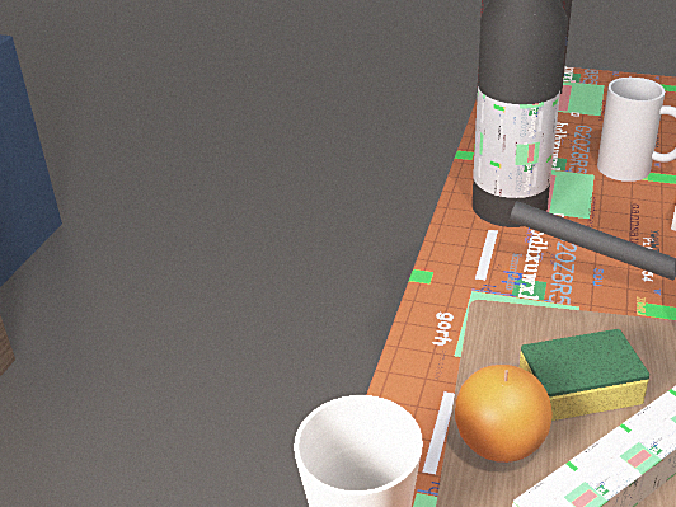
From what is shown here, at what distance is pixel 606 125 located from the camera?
1.033m

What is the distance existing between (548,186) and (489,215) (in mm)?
73

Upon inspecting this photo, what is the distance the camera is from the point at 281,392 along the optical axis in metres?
1.741

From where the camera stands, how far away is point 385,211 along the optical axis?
2.230 meters

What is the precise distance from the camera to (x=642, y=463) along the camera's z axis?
663mm

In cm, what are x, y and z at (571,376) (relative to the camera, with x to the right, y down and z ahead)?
(19.8, 10.5, 74.2)

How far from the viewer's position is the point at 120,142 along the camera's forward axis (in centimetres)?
257.5

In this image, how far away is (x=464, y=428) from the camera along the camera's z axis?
0.697 m

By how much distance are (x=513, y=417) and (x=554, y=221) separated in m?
0.267

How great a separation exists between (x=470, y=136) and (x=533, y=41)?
0.311m

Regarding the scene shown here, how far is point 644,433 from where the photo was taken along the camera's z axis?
26.97 inches

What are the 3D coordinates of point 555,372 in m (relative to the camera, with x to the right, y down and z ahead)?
(0.186, 0.102, 0.746)

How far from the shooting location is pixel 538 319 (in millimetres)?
857

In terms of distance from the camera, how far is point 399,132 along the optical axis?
255.8 centimetres

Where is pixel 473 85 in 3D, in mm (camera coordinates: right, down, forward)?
(436, -540, 2788)

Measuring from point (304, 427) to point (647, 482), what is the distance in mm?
272
